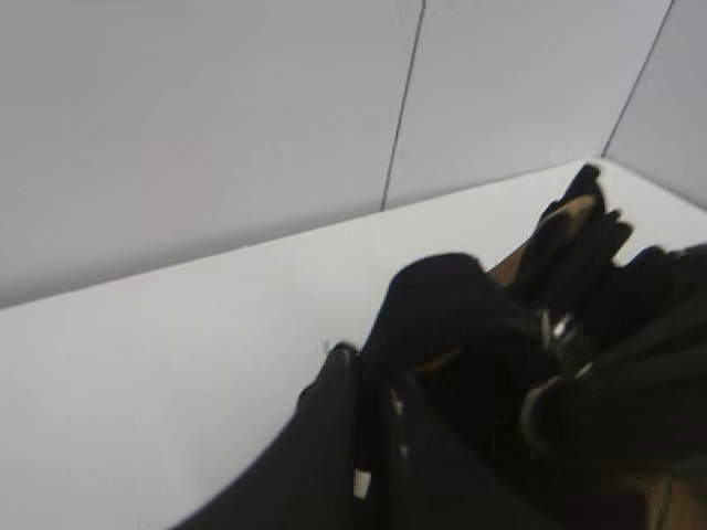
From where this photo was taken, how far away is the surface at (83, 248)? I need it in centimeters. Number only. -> 41.8
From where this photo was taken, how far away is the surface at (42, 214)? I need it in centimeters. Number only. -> 38.5
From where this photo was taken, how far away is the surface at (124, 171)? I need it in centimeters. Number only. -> 39.9
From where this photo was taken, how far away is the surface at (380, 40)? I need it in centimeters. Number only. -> 45.4
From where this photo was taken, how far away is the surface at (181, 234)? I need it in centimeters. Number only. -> 46.1
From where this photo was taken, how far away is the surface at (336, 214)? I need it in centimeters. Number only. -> 55.5
